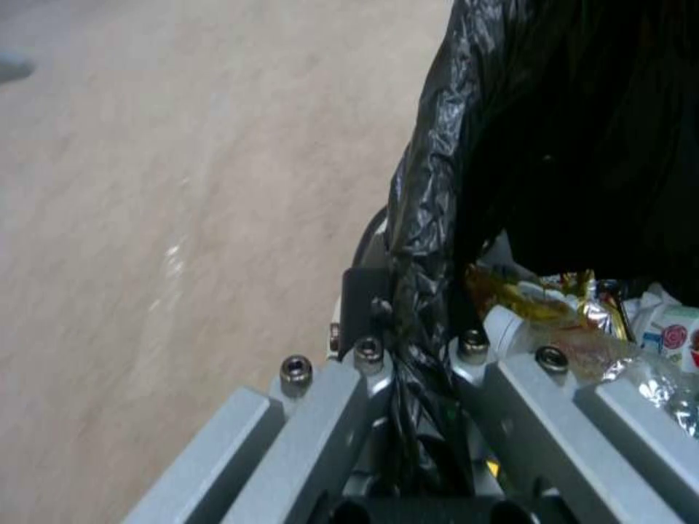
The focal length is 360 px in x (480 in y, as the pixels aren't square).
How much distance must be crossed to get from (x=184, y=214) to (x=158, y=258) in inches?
2.83

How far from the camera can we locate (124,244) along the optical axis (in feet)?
1.980

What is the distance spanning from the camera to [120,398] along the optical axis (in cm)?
46.9

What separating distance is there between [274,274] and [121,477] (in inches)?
10.22

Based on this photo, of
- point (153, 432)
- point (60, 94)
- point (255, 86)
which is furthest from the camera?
point (60, 94)

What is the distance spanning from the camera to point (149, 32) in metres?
0.975

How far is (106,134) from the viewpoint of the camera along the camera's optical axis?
0.778 m

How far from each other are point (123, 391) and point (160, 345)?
6.2 cm

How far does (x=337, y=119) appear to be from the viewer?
24.97 inches

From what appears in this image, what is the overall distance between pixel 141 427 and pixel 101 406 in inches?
2.92

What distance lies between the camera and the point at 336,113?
64.4 centimetres

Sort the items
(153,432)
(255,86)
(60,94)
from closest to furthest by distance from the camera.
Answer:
(153,432) < (255,86) < (60,94)

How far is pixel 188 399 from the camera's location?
0.447 meters

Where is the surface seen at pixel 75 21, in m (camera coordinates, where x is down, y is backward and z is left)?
(-0.591, -1.133, 0.873)

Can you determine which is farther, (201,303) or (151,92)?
(151,92)

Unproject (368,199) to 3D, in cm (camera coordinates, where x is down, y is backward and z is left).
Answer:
(-7.5, -53.3, -3.2)

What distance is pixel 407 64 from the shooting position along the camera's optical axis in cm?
66.8

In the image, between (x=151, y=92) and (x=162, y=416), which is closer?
(x=162, y=416)

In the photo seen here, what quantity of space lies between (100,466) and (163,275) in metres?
0.210

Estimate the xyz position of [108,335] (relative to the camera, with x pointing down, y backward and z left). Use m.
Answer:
(0.076, -0.522, 0.352)

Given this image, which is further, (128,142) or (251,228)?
(128,142)

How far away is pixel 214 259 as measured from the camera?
54.4 cm

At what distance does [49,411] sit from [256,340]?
30.1 cm
